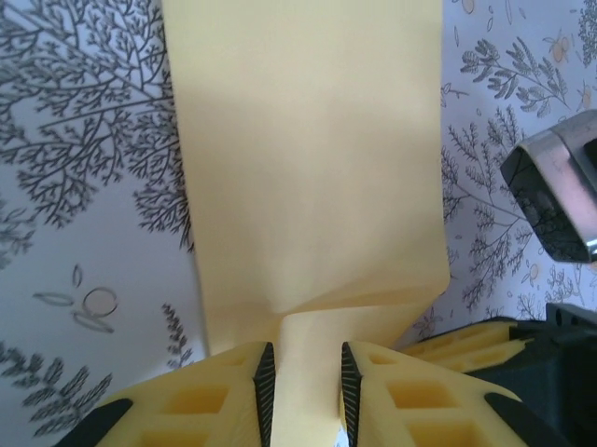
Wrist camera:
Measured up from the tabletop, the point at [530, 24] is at 0.0 centimeters.
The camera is 10.1 centimeters above the tabletop.
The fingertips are 2.5 centimeters off the tabletop.
